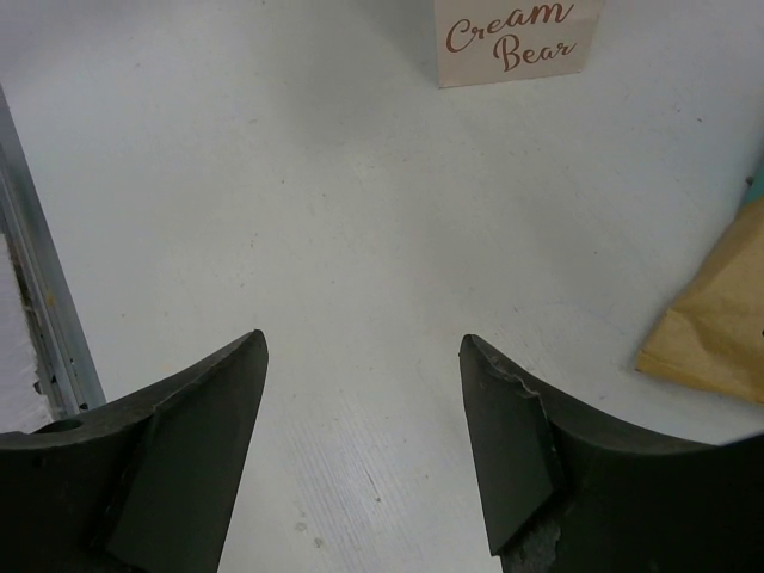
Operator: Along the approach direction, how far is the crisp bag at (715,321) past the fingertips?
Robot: 0.079m.
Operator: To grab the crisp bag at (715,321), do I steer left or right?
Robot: Right.
